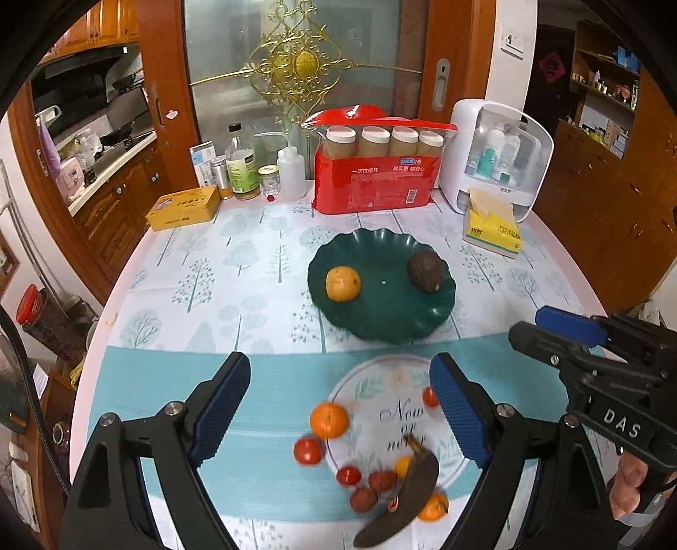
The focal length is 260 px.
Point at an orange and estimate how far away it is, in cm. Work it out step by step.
Position in the image: (342, 283)
Edges: (343, 265), (343, 302)
Size in pixels = 302 − 265 = 37 px
True size ≈ 5.4 cm
Distance = focal length × true size / size in pixels = 260 × 5.4 / 37 = 37.9 cm
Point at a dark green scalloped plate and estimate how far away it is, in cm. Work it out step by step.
Position in the image: (383, 317)
Edges: (307, 275), (454, 294)
Size in pixels = √((454 − 307)² + (294 − 275)²) = 148 px
True size ≈ 24.2 cm
Distance = focal length × true size / size in pixels = 260 × 24.2 / 148 = 42.5 cm
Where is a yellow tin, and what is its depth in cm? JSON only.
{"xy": [183, 207], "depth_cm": 52.0}
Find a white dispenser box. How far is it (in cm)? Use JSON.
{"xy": [497, 165], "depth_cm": 50.0}
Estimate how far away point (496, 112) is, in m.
0.445
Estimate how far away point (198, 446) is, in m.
0.061
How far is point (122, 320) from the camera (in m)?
0.368
